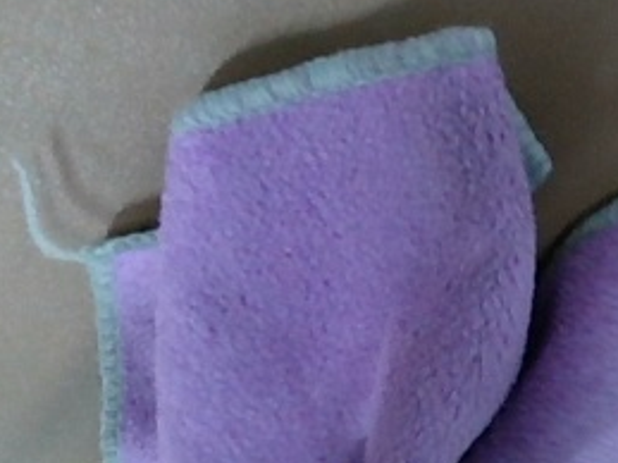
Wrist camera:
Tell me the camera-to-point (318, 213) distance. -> 152 millimeters
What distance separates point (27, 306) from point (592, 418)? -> 117 millimeters
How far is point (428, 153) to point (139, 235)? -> 66 millimeters
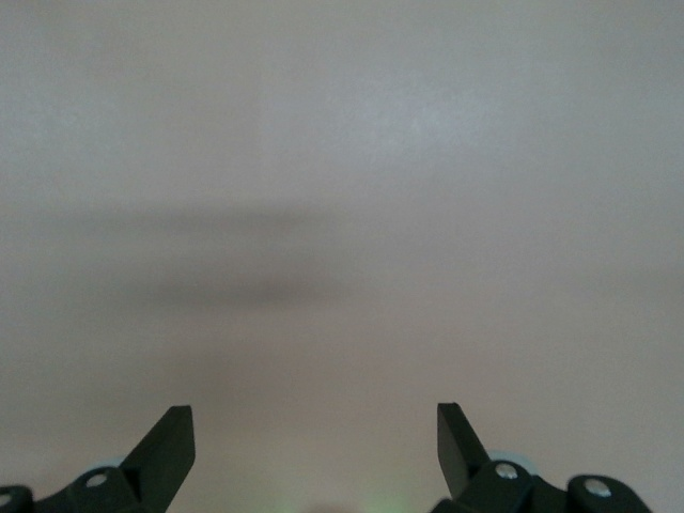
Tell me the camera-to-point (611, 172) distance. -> 543 millimeters
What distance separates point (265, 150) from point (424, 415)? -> 447 millimeters
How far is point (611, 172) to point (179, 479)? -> 607 millimeters
